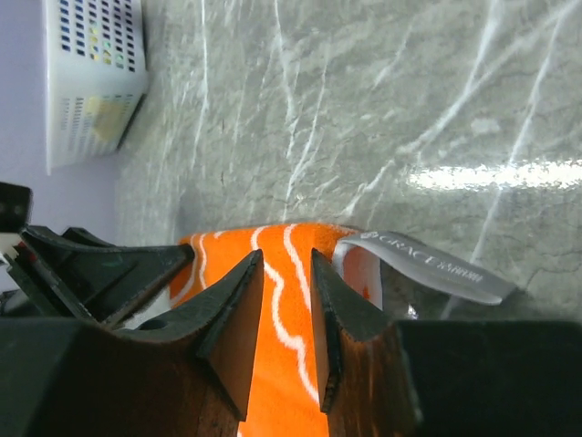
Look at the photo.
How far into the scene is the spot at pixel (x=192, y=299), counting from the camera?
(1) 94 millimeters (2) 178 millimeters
(1) 94 millimeters
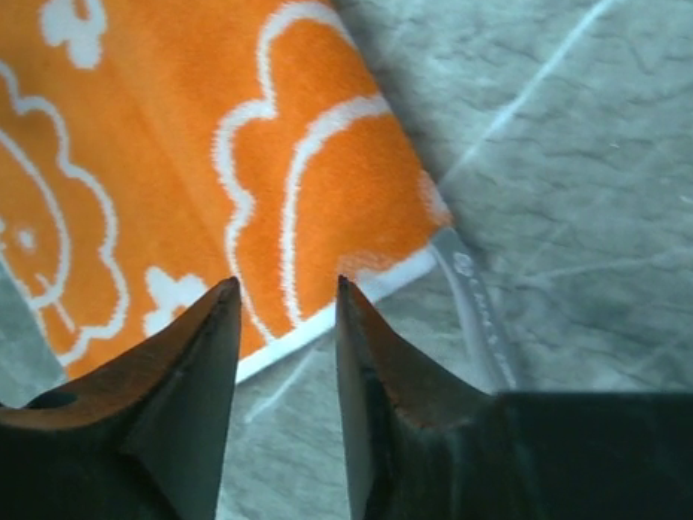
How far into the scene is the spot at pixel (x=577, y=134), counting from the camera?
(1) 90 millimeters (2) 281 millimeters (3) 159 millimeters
(3) 159 millimeters
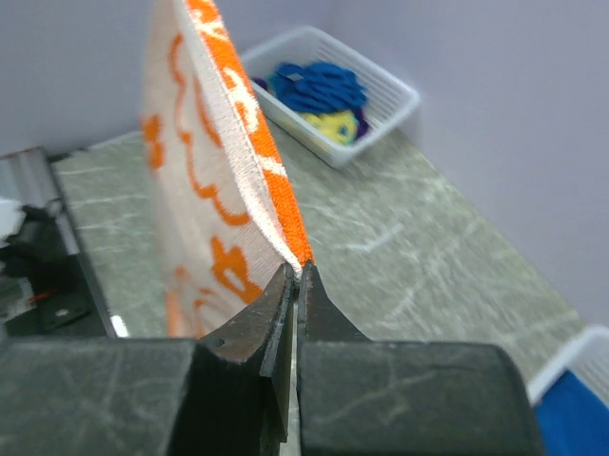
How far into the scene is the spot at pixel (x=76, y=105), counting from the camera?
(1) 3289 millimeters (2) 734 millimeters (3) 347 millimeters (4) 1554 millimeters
(2) 734 millimeters
